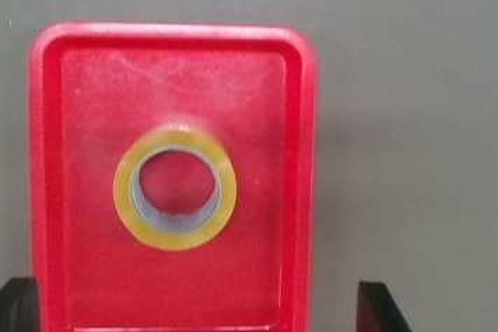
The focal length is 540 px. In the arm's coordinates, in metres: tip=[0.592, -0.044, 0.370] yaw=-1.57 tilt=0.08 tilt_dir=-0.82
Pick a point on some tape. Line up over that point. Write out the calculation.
Tape: pixel (158, 229)
Spot straight below the gripper: (203, 141)
Gap right in the image ~ -0.043 m
Gap up in the image ~ -0.080 m
Image right, in the arm's axes = (cos(yaw), sin(yaw)) = (cos(-1.57), sin(-1.57)) = (0.001, -1.000)
Image up, in the arm's axes = (-sin(yaw), cos(yaw)) = (1.000, 0.001)
Move = gap right * image right + gap up * image up = -0.043 * (0.001, -1.000) + (-0.080) * (1.000, 0.001) = (-0.080, 0.043) m
Goal = tip + move = (0.592, -0.044) + (-0.080, 0.043) = (0.512, -0.001) m
Length of the move = sqrt((-0.080)**2 + 0.043**2) = 0.091 m
Already lined up (within 0.02 m)? 0.091 >= 0.02, so no
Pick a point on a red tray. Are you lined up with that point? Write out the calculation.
Red tray: pixel (125, 301)
Spot straight below the gripper: (203, 141)
Gap right in the image ~ -0.083 m
Gap up in the image ~ -0.171 m
Image right, in the arm's axes = (cos(yaw), sin(yaw)) = (cos(-1.57), sin(-1.57)) = (0.001, -1.000)
Image up, in the arm's axes = (-sin(yaw), cos(yaw)) = (1.000, 0.001)
Move = gap right * image right + gap up * image up = -0.083 * (0.001, -1.000) + (-0.171) * (1.000, 0.001) = (-0.171, 0.083) m
Goal = tip + move = (0.592, -0.044) + (-0.171, 0.083) = (0.421, 0.039) m
Length of the move = sqrt((-0.171)**2 + 0.083**2) = 0.190 m
Lined up (within 0.02 m)? 0.190 >= 0.02, so no
